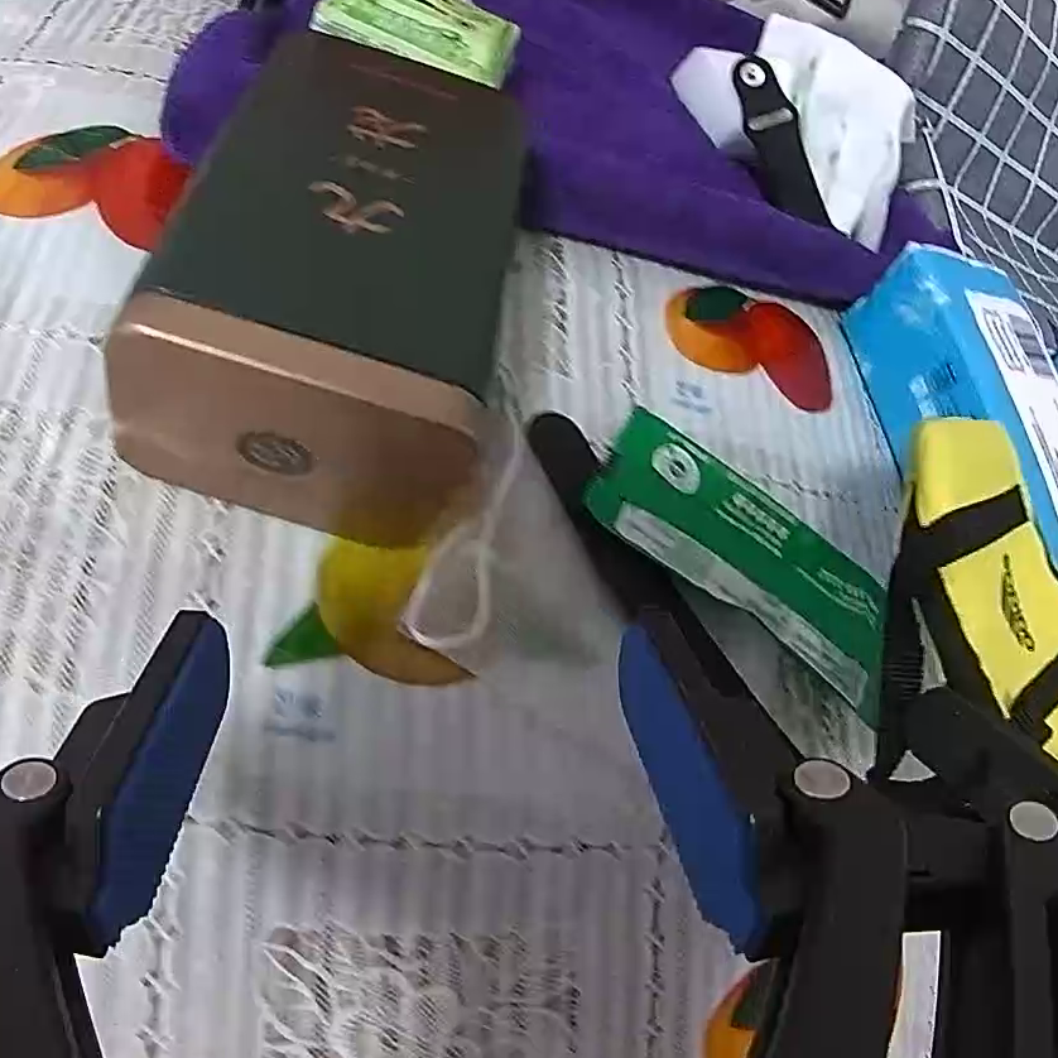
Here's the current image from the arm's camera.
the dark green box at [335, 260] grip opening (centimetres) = 7
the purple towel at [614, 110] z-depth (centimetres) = 33
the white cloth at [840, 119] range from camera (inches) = 12
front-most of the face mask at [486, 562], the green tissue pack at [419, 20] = face mask
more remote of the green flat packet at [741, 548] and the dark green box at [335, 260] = green flat packet
